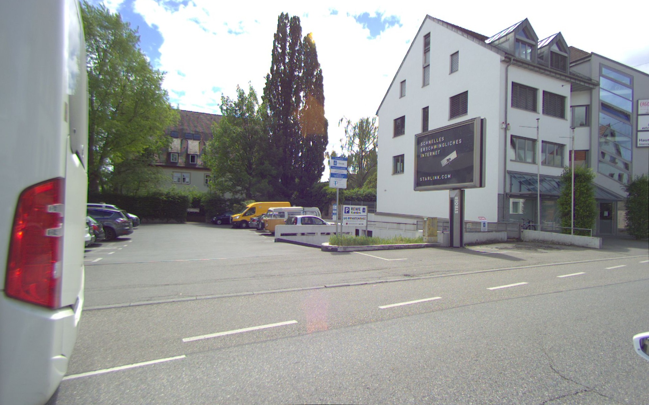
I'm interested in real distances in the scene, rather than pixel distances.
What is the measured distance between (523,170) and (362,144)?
139 feet

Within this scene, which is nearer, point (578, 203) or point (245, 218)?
point (578, 203)

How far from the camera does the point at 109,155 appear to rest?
1795mm

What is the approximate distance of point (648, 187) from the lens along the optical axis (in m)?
22.9

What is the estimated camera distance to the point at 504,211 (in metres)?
20.5

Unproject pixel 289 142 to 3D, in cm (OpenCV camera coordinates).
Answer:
(-507, -810, 4466)

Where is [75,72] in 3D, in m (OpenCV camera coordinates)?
(-1.35, -0.68, 1.79)

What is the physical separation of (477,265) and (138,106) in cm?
962

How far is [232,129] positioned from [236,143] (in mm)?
5561

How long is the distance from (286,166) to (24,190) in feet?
142

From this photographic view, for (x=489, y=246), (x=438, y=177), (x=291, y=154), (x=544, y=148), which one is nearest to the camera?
(x=489, y=246)

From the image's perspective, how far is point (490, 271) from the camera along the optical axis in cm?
870

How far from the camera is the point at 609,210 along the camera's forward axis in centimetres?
2364

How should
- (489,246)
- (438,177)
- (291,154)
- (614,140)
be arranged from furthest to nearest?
(291,154), (614,140), (438,177), (489,246)

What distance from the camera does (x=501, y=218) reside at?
64.6 ft

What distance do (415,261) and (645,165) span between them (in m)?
23.7

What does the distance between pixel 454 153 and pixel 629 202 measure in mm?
14522

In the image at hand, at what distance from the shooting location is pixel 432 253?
38.9 feet

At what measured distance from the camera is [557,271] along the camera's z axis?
900 centimetres

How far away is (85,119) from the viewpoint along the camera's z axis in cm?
181

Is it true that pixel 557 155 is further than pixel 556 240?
Yes

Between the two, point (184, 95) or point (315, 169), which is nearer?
point (184, 95)

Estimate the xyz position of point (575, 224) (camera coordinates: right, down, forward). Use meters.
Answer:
(13.13, 1.00, 17.59)
